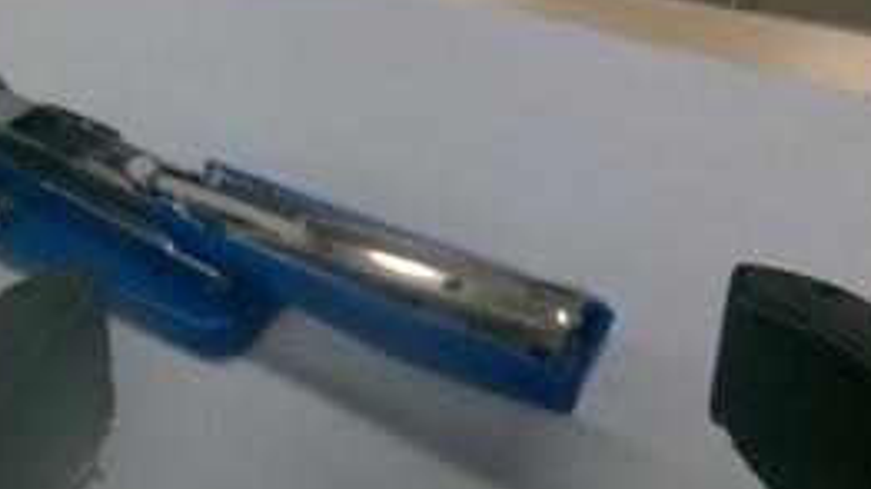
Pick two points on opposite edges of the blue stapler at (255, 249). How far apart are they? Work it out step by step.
Physical size ≈ 4.5 cm
Opposite edges: (217, 353), (279, 188)
Size in the image = sqrt((279 - 217)^2 + (353 - 188)^2) = 176 px
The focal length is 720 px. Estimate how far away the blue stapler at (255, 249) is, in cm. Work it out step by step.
Depth = focal length * physical size / size in the image = 720 * 4.5 / 176 = 18.4 cm
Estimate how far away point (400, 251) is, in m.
0.16
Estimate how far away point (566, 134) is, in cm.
25.7
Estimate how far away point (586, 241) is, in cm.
21.5
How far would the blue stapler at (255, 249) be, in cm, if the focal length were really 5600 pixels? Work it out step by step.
Depth = focal length * physical size / size in the image = 5600 * 4.5 / 176 = 143.2 cm
